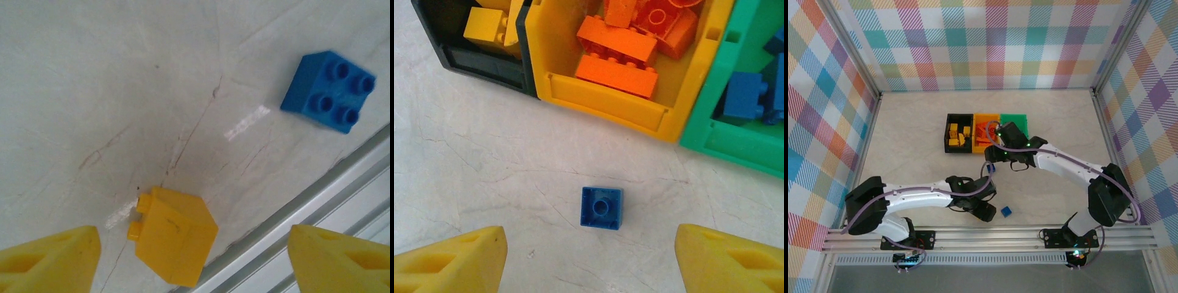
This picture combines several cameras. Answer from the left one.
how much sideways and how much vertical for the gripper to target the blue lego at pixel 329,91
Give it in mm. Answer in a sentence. Move 66 mm to the right and 46 mm up to align with the blue lego at pixel 329,91.
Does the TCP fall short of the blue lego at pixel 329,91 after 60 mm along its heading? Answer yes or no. No.
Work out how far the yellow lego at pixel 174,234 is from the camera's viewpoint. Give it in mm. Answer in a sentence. The depth is 106 mm.
